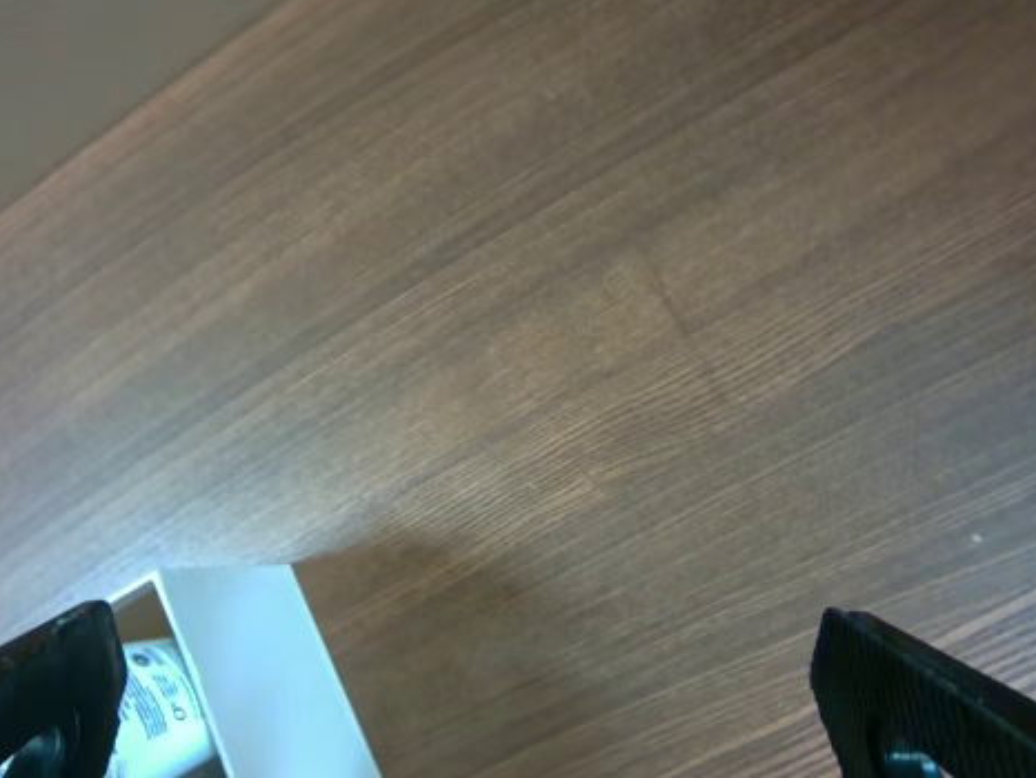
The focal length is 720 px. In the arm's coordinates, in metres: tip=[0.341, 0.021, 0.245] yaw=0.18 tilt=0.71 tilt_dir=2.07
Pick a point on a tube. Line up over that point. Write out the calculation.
Tube: at (165, 741)
Spot straight below the gripper: (633, 580)
Error right in the image ≈ -0.159 m
Error up in the image ≈ -0.056 m
Image right, in the arm's axes = (cos(yaw), sin(yaw)) = (cos(0.18), sin(0.18)) = (0.984, 0.179)
Image up, in the arm's axes = (-sin(yaw), cos(yaw)) = (-0.179, 0.984)
Move = error right × image right + error up × image up = -0.159 × (0.984, 0.179) + (-0.056) × (-0.179, 0.984) = (-0.146, -0.084) m
New position = tip + move = (0.341, 0.021) + (-0.146, -0.084) = (0.195, -0.063) m
Length of the move = √((-0.146)² + (-0.084)²) = 0.168 m
Lined up before moving (within 0.02 m)? 0.168 ≥ 0.02, so no
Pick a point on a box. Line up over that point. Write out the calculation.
Box: at (234, 614)
Spot straight below the gripper: (633, 580)
Error right in the image ≈ -0.170 m
Error up in the image ≈ -0.016 m
Image right, in the arm's axes = (cos(yaw), sin(yaw)) = (cos(0.18), sin(0.18)) = (0.984, 0.179)
Image up, in the arm's axes = (-sin(yaw), cos(yaw)) = (-0.179, 0.984)
Move = error right × image right + error up × image up = -0.170 × (0.984, 0.179) + (-0.016) × (-0.179, 0.984) = (-0.164, -0.046) m
New position = tip + move = (0.341, 0.021) + (-0.164, -0.046) = (0.177, -0.025) m
Length of the move = √((-0.164)² + (-0.046)²) = 0.170 m
Lined up before moving (within 0.02 m)? 0.170 ≥ 0.02, so no
